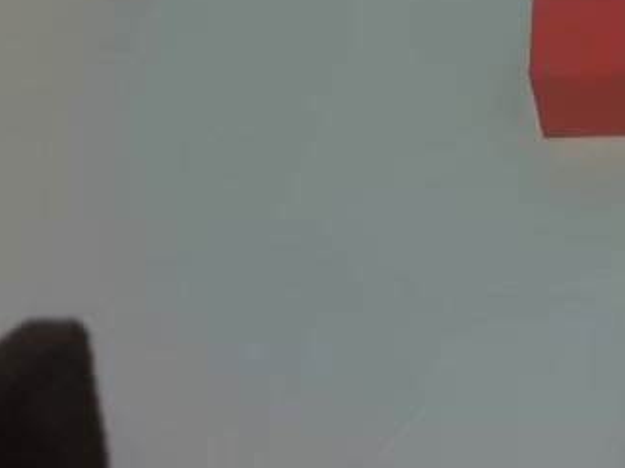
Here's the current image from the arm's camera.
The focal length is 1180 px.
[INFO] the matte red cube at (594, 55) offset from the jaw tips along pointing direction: 26.6 centimetres
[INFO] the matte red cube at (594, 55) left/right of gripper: right
